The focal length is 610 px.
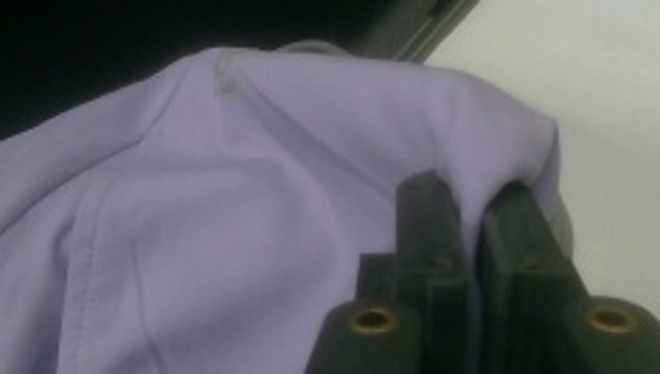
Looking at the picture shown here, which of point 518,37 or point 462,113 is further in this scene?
point 518,37

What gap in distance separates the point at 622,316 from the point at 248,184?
0.125 metres

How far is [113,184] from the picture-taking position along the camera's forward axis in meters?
0.192

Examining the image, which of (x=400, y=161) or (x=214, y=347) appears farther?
(x=214, y=347)

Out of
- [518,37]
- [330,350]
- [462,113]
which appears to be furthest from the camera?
[518,37]

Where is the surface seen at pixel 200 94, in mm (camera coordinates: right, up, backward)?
(-40, 29, -197)

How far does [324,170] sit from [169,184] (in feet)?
0.159

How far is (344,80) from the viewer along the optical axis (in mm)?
161

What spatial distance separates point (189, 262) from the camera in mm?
175

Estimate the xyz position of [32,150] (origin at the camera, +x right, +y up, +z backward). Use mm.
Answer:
(-91, 11, -201)

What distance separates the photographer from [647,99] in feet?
0.944

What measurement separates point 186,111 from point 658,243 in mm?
200

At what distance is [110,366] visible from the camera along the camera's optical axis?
0.172m

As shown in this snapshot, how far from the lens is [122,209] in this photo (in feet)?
0.609

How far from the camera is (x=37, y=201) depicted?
0.637 feet

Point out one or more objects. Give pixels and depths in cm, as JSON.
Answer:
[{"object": "fabric", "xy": [133, 291], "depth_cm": 17.8}]

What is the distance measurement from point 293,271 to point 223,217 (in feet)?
0.088

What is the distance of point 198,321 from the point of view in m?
0.170
